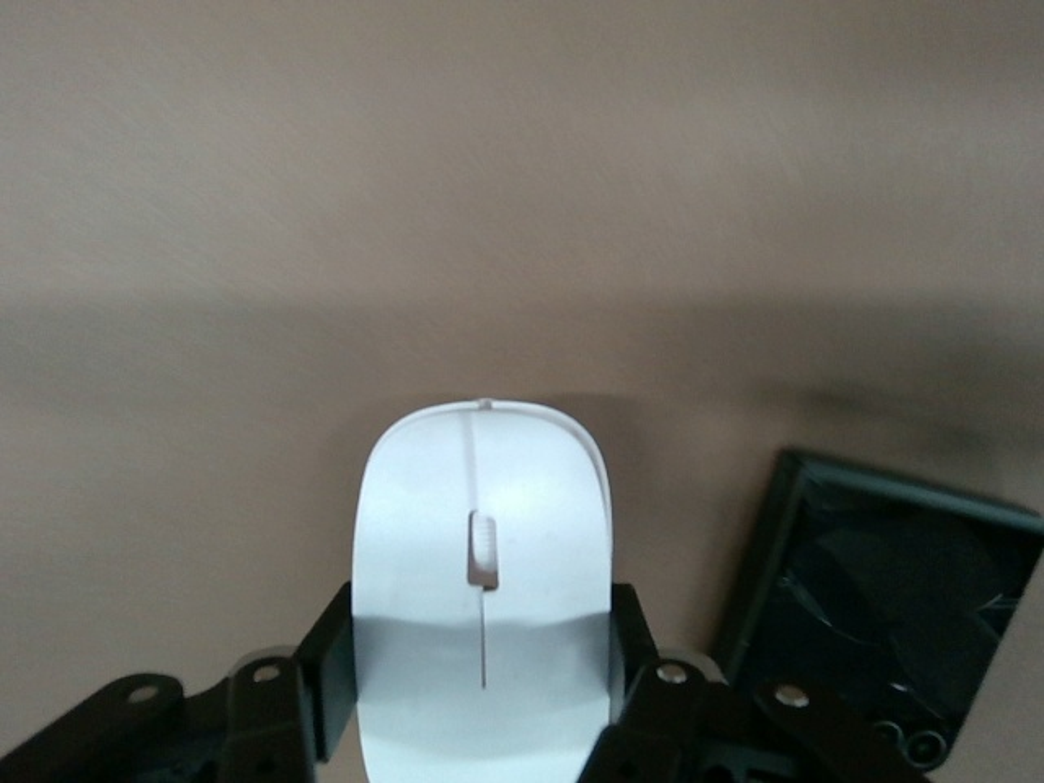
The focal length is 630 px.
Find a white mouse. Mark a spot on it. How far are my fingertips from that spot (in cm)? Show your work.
Where the fingertips would meet: pixel (487, 637), depth ≈ 16.4 cm
White mouse: pixel (483, 555), depth ≈ 13.1 cm
Ahead = object depth − fingertip depth = 13.1 − 16.4 = -3.3 cm
Right of the fingertips ≈ 0.1 cm
Down from the fingertips ≈ -3.0 cm
Distance = √(ahead² + right² + down²) = √((-3.3)² + 0.1² + (-3.0)²) = 4.5 cm
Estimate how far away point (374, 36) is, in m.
0.15
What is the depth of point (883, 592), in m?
0.17
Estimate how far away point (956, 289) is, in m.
0.17
